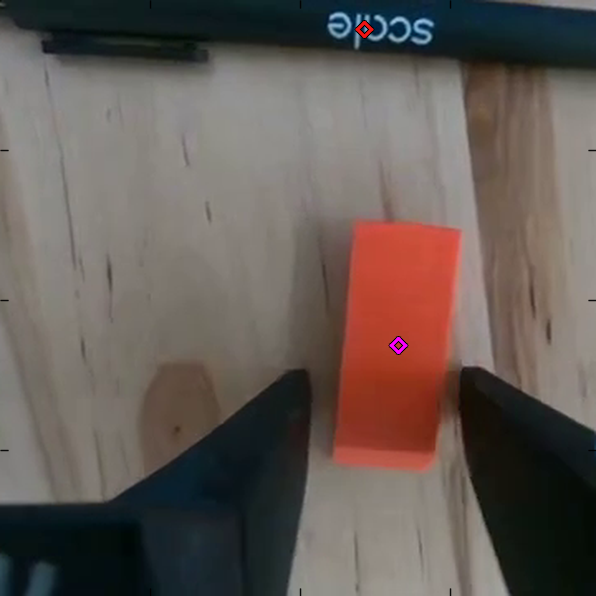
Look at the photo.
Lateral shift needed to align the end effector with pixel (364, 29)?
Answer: left by 0.6cm
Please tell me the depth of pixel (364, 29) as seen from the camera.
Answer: ~8.9cm
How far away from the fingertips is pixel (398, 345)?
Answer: ~1.9cm
